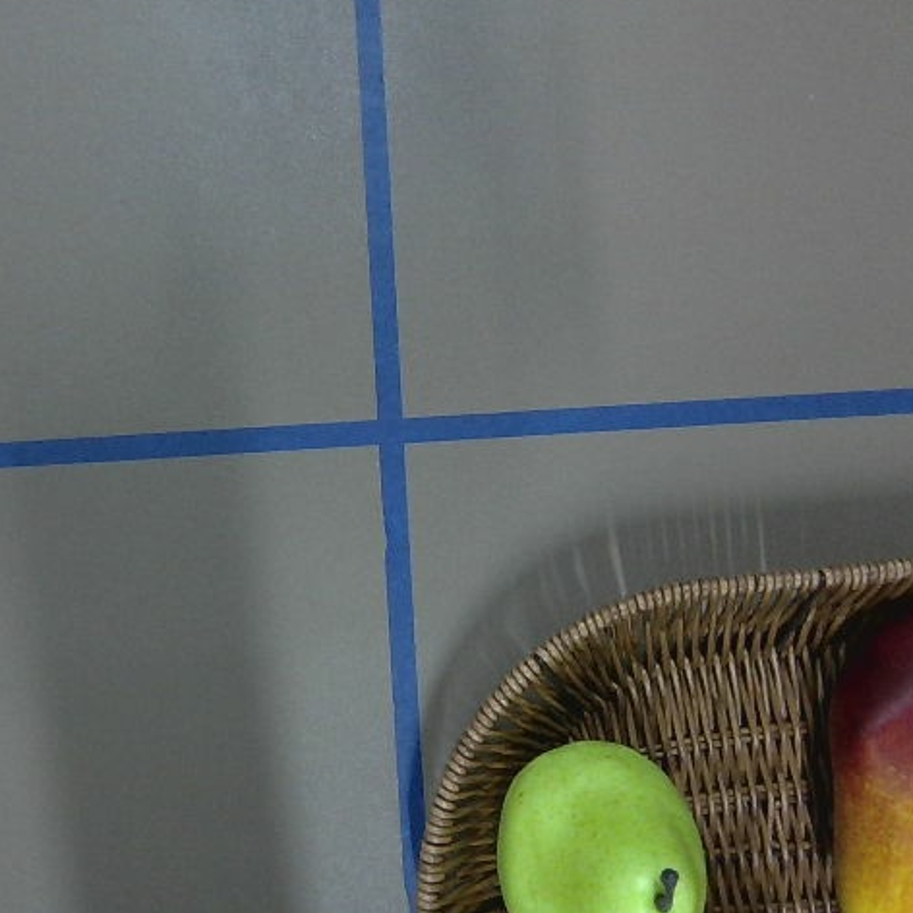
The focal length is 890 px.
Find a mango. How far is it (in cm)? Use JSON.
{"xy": [912, 763], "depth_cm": 29.1}
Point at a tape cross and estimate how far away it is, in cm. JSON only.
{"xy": [387, 430], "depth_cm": 35.3}
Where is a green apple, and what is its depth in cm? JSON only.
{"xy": [598, 836], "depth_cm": 27.6}
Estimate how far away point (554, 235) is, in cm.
35.2
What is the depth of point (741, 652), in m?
0.338
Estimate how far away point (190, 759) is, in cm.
35.2
